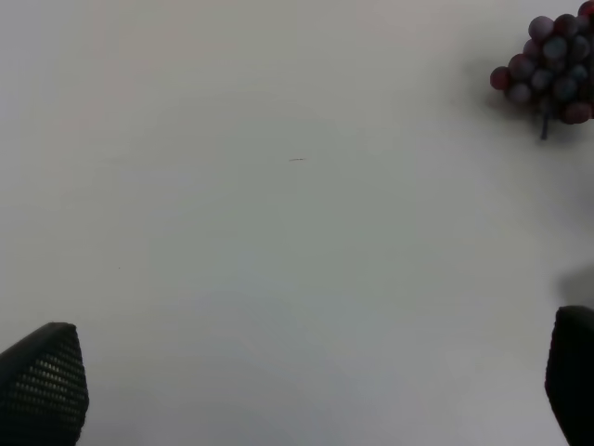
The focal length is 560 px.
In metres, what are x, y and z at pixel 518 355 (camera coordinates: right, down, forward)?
(0.139, 0.084, 0.363)

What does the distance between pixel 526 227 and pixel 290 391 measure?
0.686 ft

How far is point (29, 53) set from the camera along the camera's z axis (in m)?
0.503

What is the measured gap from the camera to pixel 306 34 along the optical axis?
0.524m

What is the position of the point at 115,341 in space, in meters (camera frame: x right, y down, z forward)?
(-0.118, 0.075, 0.364)

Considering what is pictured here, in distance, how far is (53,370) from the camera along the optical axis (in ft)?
0.350

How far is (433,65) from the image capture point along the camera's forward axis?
50.5 centimetres

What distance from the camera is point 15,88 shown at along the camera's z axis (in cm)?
48.0

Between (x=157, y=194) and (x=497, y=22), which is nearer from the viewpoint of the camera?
(x=157, y=194)

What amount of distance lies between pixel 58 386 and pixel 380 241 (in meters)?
0.316

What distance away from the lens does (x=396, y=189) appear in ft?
1.415

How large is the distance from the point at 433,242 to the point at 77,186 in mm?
267

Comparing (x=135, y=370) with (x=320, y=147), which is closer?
(x=135, y=370)

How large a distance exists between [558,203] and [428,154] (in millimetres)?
102

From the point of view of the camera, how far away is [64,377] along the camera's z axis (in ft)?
0.364

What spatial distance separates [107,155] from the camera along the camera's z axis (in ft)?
1.456

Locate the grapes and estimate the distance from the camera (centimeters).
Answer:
[552, 66], 44.4 centimeters

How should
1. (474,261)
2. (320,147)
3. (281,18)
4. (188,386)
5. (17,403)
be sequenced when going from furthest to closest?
(281,18) > (320,147) > (474,261) > (188,386) > (17,403)
